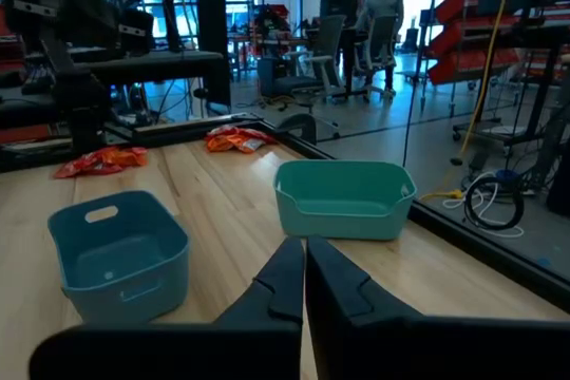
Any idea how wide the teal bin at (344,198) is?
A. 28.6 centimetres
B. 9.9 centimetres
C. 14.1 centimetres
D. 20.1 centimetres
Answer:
C
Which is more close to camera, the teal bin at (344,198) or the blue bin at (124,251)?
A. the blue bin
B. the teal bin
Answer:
A
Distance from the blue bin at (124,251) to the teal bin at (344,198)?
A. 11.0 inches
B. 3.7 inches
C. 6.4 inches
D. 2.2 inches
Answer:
A
